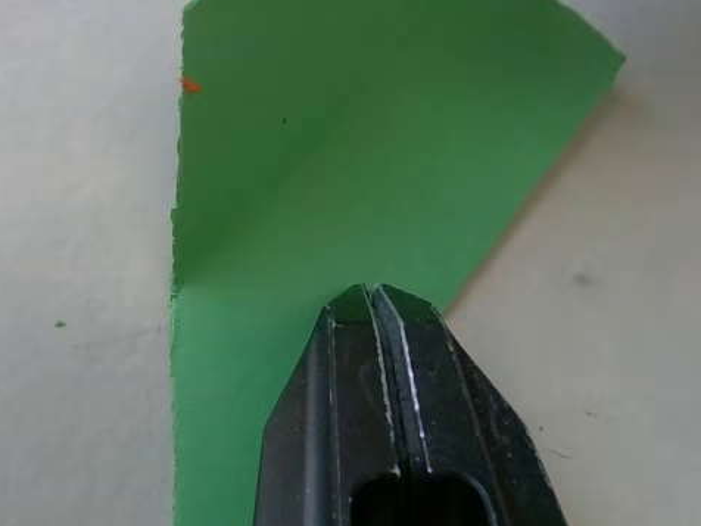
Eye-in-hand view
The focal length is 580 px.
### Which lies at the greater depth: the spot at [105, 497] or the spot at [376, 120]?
the spot at [376, 120]

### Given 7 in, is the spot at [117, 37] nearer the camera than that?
yes

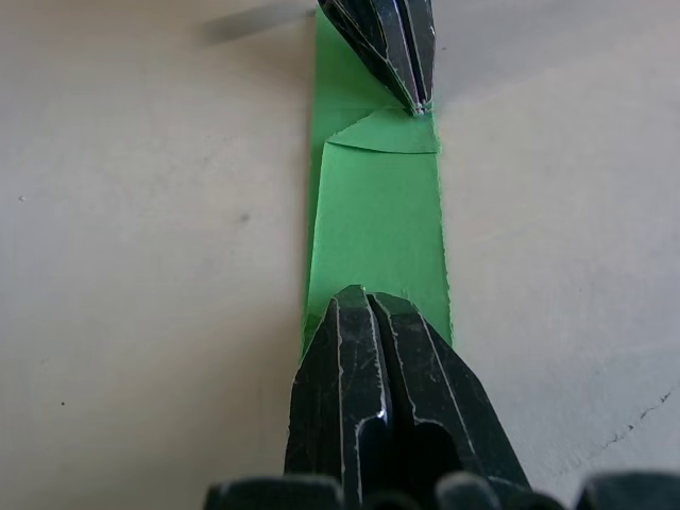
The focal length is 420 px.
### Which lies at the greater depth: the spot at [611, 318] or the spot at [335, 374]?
the spot at [611, 318]

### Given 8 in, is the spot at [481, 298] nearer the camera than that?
yes

